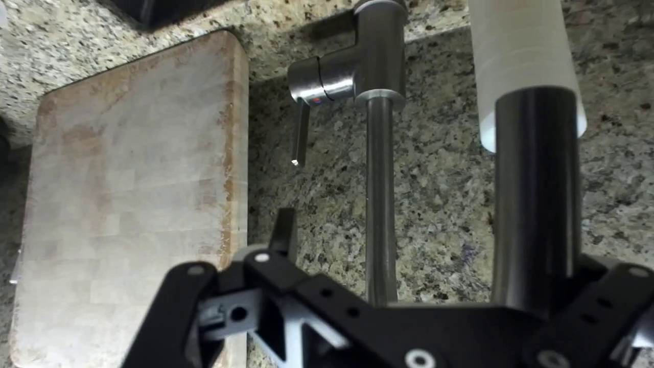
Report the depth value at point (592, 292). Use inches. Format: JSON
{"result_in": 3.7}
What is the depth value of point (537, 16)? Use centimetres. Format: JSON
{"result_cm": 25.0}
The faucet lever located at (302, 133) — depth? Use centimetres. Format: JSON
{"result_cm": 37.6}
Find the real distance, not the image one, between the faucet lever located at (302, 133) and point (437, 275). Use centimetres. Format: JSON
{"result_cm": 18.5}
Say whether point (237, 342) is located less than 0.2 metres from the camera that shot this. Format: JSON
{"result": false}
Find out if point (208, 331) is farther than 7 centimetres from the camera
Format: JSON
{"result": true}
